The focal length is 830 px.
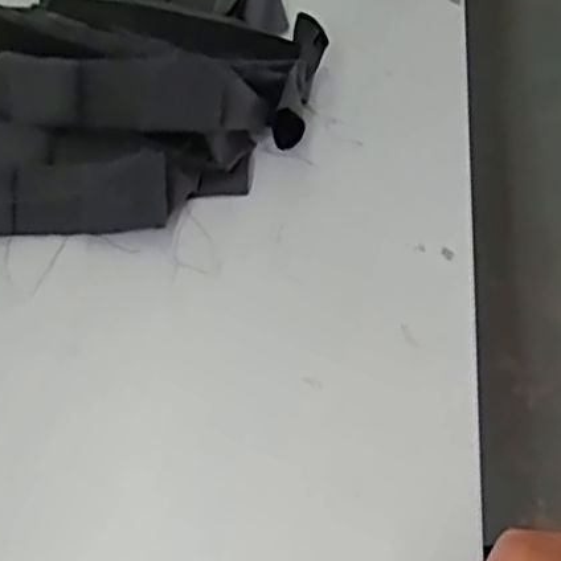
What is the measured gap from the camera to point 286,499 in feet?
1.399

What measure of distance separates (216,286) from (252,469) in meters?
0.116

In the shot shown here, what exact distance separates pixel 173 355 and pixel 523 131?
1244 millimetres

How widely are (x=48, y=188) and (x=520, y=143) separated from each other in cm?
118.8

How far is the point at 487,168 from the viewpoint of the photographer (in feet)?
4.851

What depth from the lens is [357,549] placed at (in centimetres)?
40.9

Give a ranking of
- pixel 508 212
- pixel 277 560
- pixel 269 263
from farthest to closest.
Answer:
1. pixel 508 212
2. pixel 269 263
3. pixel 277 560

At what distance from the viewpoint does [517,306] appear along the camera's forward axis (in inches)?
54.84

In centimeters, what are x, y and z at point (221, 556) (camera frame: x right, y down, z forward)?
(-2.9, 13.5, 41.0)

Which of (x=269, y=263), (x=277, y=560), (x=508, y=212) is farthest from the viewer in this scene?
(x=508, y=212)

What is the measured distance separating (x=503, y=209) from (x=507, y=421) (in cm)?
38.9

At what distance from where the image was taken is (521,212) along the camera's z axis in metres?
1.455

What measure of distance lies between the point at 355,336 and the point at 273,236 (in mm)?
89

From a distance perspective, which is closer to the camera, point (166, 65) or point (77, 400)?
point (77, 400)

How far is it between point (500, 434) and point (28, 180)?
36.62 inches

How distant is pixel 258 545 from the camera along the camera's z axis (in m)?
0.413

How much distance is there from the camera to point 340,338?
488 mm

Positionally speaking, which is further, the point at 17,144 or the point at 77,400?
the point at 17,144

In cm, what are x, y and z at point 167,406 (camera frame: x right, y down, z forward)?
(-6.2, 7.0, 46.1)

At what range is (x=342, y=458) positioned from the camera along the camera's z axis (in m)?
0.440

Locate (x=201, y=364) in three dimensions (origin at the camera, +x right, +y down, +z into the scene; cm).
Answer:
(-4.5, 4.8, 47.6)

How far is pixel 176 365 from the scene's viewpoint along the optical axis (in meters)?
0.475
